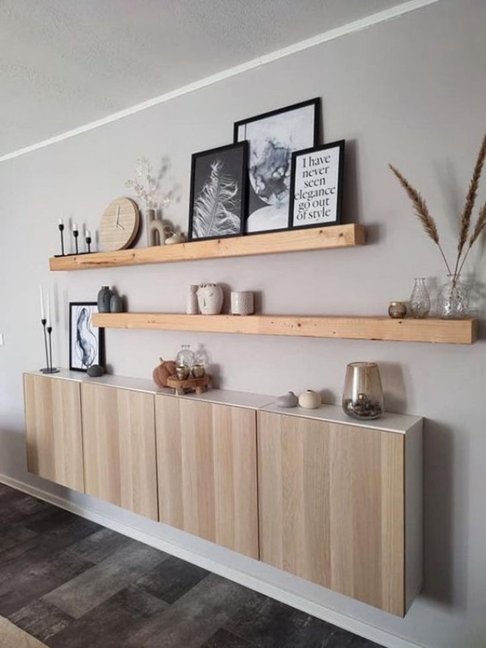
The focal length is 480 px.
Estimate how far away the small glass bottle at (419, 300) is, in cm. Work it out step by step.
Opposite edges: (419, 277), (419, 318)
True size ≈ 14.9 cm
Apparent size = 318 - 277 = 41 px
Depth = focal length × true size / apparent size = 480 × 14.9 / 41 = 174.4 cm
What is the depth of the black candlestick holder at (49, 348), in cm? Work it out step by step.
Opposite edges: (45, 318), (45, 373)
True size ≈ 38.4 cm
Apparent size = 373 - 318 = 55 px
Depth = focal length × true size / apparent size = 480 × 38.4 / 55 = 335.1 cm
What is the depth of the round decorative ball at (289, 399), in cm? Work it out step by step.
Opposite edges: (277, 399), (298, 399)
True size ≈ 9.1 cm
Apparent size = 298 - 277 = 21 px
Depth = focal length × true size / apparent size = 480 × 9.1 / 21 = 208.0 cm
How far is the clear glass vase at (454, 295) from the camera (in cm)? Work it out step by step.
Opposite edges: (452, 276), (452, 318)
True size ≈ 14.9 cm
Apparent size = 318 - 276 = 42 px
Depth = focal length × true size / apparent size = 480 × 14.9 / 42 = 170.3 cm
